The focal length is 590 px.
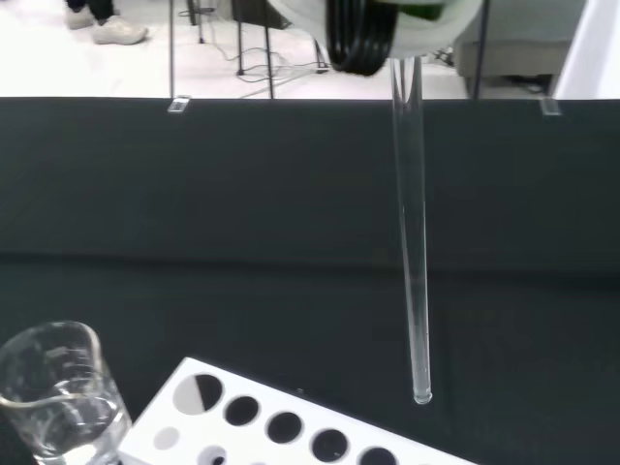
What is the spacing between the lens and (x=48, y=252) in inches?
23.63

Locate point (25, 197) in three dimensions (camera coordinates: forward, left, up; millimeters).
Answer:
(673, 323, 41)

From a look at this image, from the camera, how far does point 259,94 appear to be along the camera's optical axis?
235.7 cm

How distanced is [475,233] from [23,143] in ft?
1.86

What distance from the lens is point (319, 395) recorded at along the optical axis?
46.2 centimetres

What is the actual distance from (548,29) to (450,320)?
6.137 ft

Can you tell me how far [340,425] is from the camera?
1.130 ft

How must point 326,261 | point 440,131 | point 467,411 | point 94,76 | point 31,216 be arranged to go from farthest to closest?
point 94,76
point 440,131
point 31,216
point 326,261
point 467,411

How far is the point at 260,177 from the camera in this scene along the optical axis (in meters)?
0.69

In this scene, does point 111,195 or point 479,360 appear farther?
point 111,195

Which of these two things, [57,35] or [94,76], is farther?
[57,35]

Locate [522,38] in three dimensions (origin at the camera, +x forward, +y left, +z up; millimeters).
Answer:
(2087, -733, 684)

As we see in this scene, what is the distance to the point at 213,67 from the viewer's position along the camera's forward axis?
2548 mm

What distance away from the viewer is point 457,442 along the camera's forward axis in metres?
0.43

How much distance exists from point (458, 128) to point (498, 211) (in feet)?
0.56

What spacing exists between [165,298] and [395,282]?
0.21m

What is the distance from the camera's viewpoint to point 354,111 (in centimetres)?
79.3

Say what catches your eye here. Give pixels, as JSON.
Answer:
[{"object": "rod", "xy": [415, 242]}]
